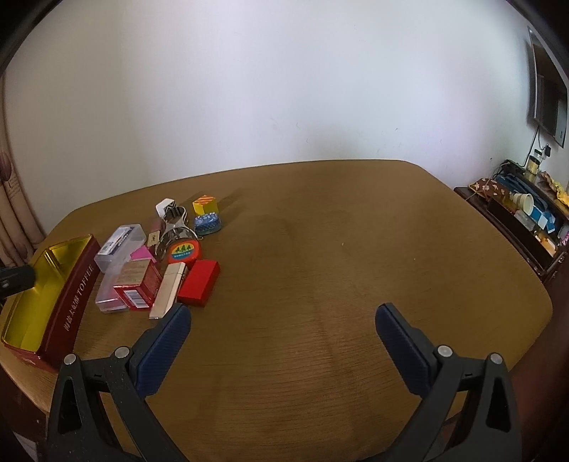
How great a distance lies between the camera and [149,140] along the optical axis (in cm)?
43.9

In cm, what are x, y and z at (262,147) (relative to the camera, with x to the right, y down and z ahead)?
(-4.4, -21.6, 49.9)

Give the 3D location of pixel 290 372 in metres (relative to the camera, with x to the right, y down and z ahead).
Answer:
(0.008, 0.117, 0.164)

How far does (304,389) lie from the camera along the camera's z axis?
5.92 inches

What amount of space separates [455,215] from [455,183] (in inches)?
16.73

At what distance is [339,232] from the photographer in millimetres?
301

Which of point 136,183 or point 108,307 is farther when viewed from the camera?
point 136,183

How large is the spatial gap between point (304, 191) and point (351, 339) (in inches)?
11.11

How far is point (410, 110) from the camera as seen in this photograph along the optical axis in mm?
443

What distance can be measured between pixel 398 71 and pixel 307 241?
0.508m

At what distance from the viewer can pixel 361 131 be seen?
48.6cm

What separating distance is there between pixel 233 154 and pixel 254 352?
0.454m

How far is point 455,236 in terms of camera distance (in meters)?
0.278

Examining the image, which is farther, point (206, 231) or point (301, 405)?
point (206, 231)

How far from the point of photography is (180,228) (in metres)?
0.317

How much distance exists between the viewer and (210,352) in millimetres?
180

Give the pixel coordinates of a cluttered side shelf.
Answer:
[526, 216]

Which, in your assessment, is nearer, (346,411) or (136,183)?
(346,411)
